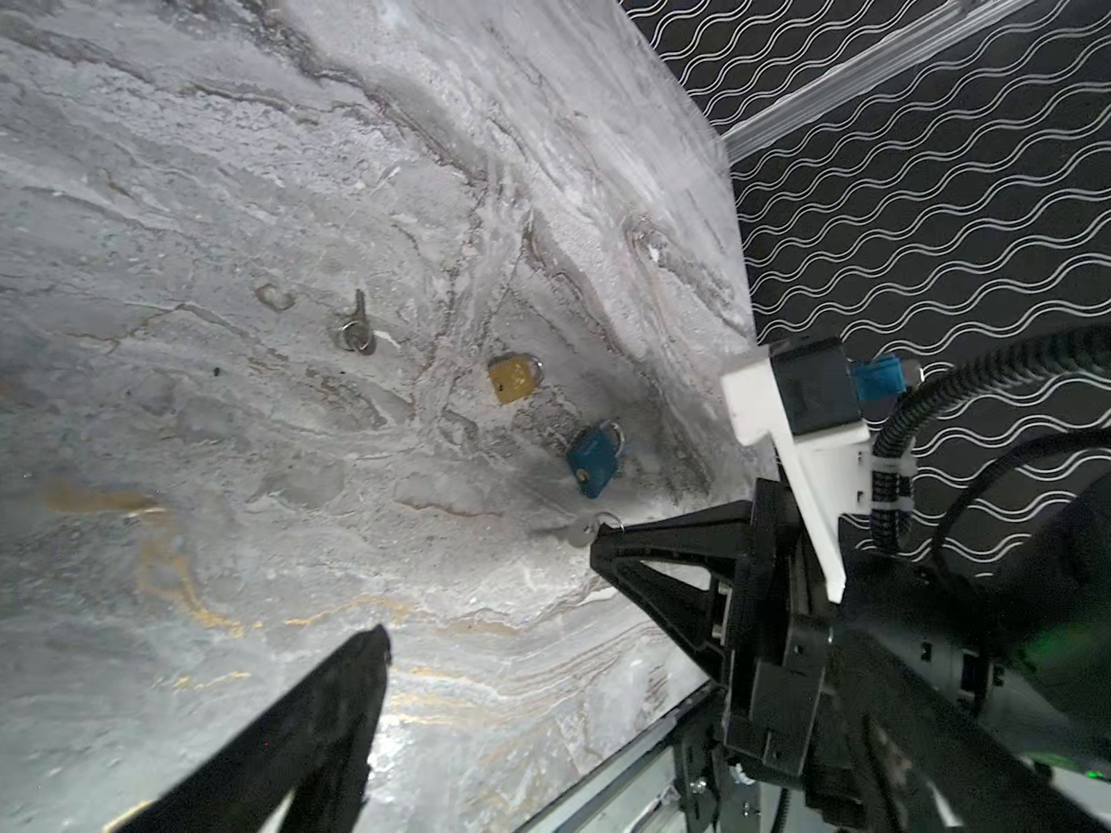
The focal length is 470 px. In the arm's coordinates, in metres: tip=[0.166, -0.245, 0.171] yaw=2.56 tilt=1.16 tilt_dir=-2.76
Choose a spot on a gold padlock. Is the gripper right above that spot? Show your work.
Gold padlock: at (514, 374)
Where the gripper would land: (278, 628)
Offset right in the picture ≈ 0.096 m
Offset up in the picture ≈ 0.133 m
Picture right, in the arm's axes = (cos(yaw), sin(yaw)) = (cos(2.56), sin(2.56)) = (-0.836, 0.549)
Picture up, in the arm's axes = (-sin(yaw), cos(yaw)) = (-0.549, -0.836)
Move = offset right * picture right + offset up * picture up = 0.096 * (-0.836, 0.549) + 0.133 * (-0.549, -0.836) = (-0.153, -0.058) m
Target = tip + move = (0.166, -0.245) + (-0.153, -0.058) = (0.013, -0.303) m
Length of the move = sqrt((-0.153)^2 + (-0.058)^2) = 0.164 m
Lined up (within 0.02 m)? 0.164 >= 0.02, so no
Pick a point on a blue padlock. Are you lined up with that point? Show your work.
Blue padlock: at (593, 455)
Where the gripper would land: (278, 628)
Offset right in the picture ≈ 0.172 m
Offset up in the picture ≈ 0.097 m
Picture right, in the arm's axes = (cos(yaw), sin(yaw)) = (cos(2.56), sin(2.56)) = (-0.836, 0.549)
Picture up, in the arm's axes = (-sin(yaw), cos(yaw)) = (-0.549, -0.836)
Move = offset right * picture right + offset up * picture up = 0.172 * (-0.836, 0.549) + 0.097 * (-0.549, -0.836) = (-0.197, 0.013) m
Target = tip + move = (0.166, -0.245) + (-0.197, 0.013) = (-0.031, -0.232) m
Length of the move = sqrt((-0.197)^2 + 0.013^2) = 0.197 m
Lined up (within 0.02 m)? 0.197 >= 0.02, so no
